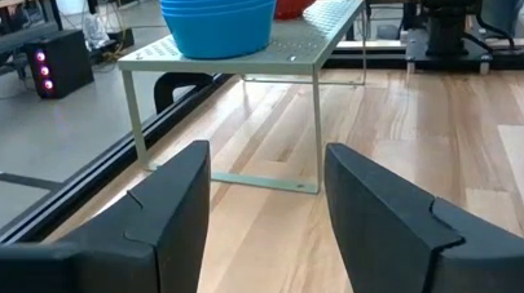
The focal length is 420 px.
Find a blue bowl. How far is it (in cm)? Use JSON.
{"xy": [224, 35], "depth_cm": 40.2}
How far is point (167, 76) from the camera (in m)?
0.694
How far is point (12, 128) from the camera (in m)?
2.977
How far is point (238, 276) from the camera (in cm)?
33.0
